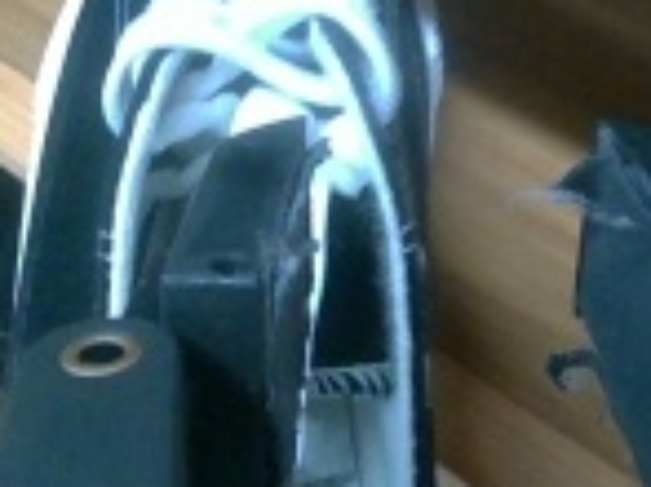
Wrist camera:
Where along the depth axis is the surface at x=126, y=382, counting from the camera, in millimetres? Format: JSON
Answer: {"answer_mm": 69}
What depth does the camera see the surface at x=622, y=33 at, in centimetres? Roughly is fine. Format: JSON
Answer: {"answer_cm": 26}
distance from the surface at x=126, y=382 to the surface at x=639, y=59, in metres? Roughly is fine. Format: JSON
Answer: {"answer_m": 0.22}
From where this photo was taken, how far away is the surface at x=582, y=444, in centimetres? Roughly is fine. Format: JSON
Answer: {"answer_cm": 19}
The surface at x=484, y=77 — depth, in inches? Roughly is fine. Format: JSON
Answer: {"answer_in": 10}
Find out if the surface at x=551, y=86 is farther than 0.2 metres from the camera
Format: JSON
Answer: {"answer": true}
